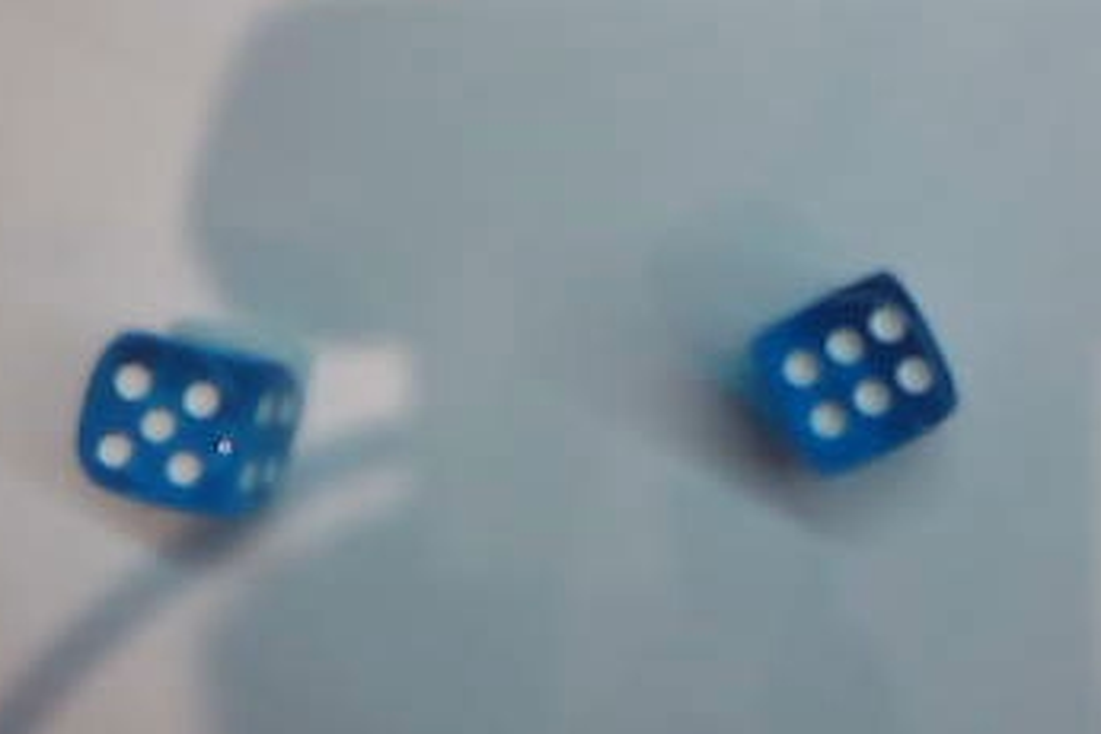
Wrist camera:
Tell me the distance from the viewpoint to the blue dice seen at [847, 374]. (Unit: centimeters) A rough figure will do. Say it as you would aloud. Ten centimetres
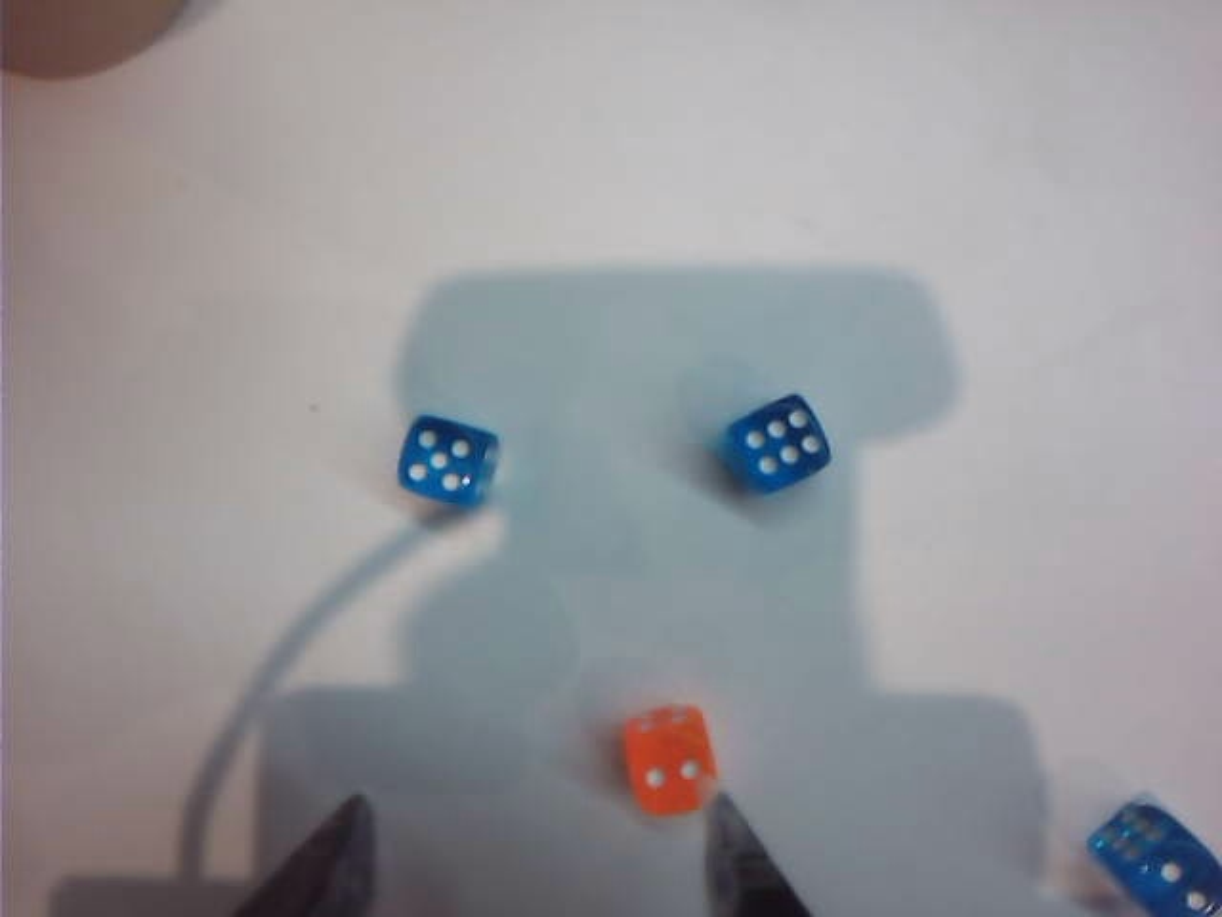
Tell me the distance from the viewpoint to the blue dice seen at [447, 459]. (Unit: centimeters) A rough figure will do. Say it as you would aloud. Twelve centimetres
